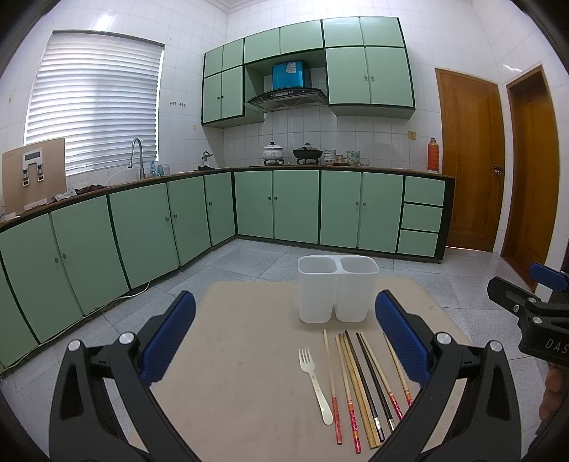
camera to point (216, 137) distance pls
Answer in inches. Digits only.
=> 102.6
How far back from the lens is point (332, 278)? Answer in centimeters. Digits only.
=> 37.4
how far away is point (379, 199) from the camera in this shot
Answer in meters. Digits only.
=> 1.719
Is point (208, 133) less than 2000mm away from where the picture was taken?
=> no
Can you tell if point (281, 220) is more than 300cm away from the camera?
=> no
